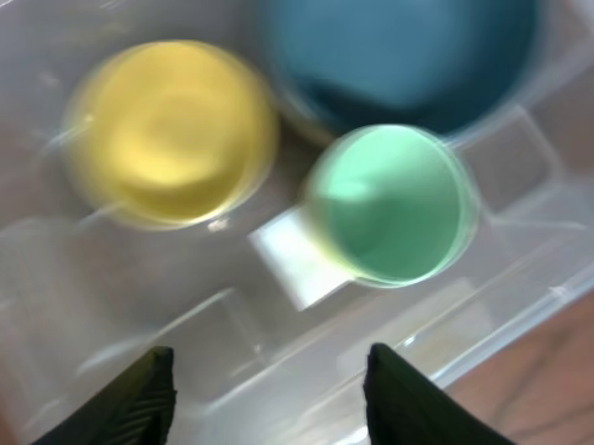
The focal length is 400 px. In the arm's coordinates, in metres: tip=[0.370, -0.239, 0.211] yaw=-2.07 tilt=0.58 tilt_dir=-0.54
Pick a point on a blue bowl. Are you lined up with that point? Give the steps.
Blue bowl: pixel (410, 62)
Spot straight below the gripper: (249, 301)
Offset right in the image ≈ 0.112 m
Offset up in the image ≈ 0.174 m
Image right, in the arm's axes = (cos(yaw), sin(yaw)) = (cos(-2.07), sin(-2.07)) = (-0.479, -0.878)
Image up, in the arm's axes = (-sin(yaw), cos(yaw)) = (0.878, -0.479)
Move = offset right × image right + offset up × image up = 0.112 × (-0.479, -0.878) + 0.174 × (0.878, -0.479) = (0.099, -0.182) m
Target = tip + move = (0.370, -0.239) + (0.099, -0.182) = (0.469, -0.421) m
Distance to move = √(0.099² + (-0.182)²) = 0.207 m
Lined up (within 0.02 m)? 0.207 ≥ 0.02, so no
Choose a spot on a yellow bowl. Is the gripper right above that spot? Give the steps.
Yellow bowl: pixel (173, 121)
Spot straight below the gripper: (249, 301)
Offset right in the image ≈ -0.058 m
Offset up in the image ≈ 0.132 m
Image right, in the arm's axes = (cos(yaw), sin(yaw)) = (cos(-2.07), sin(-2.07)) = (-0.479, -0.878)
Image up, in the arm's axes = (-sin(yaw), cos(yaw)) = (0.878, -0.479)
Move = offset right × image right + offset up × image up = -0.058 × (-0.479, -0.878) + 0.132 × (0.878, -0.479) = (0.144, -0.012) m
Target = tip + move = (0.370, -0.239) + (0.144, -0.012) = (0.514, -0.251) m
Distance to move = √(0.144² + (-0.012)²) = 0.144 m
Lined up (within 0.02 m)? 0.144 ≥ 0.02, so no
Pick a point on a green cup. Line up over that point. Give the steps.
Green cup: pixel (390, 209)
Spot straight below the gripper: (249, 301)
Offset right in the image ≈ 0.089 m
Offset up in the image ≈ 0.064 m
Image right, in the arm's axes = (cos(yaw), sin(yaw)) = (cos(-2.07), sin(-2.07)) = (-0.479, -0.878)
Image up, in the arm's axes = (-sin(yaw), cos(yaw)) = (0.878, -0.479)
Move = offset right × image right + offset up × image up = 0.089 × (-0.479, -0.878) + 0.064 × (0.878, -0.479) = (0.014, -0.109) m
Target = tip + move = (0.370, -0.239) + (0.014, -0.109) = (0.384, -0.348) m
Distance to move = √(0.014² + (-0.109)²) = 0.110 m
Lined up already (within 0.02 m)? 0.110 ≥ 0.02, so no
